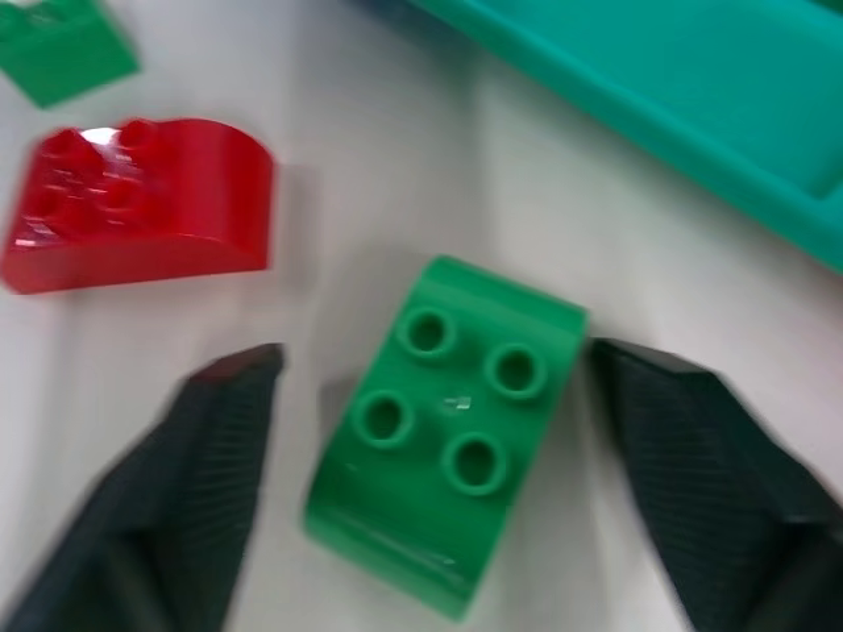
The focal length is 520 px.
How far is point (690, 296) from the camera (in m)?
0.104
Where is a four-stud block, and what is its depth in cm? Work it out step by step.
Location: (448, 436)
Edges: (377, 573), (507, 280)
Size in pixels = sqrt((507 - 377)^2 + (573 - 280)^2) = 321 px
Physical size: about 5.4 cm
Depth = focal length * physical size / size in pixels = 520 * 5.4 / 321 = 8.7 cm
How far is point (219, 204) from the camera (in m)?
0.107
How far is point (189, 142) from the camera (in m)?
0.109
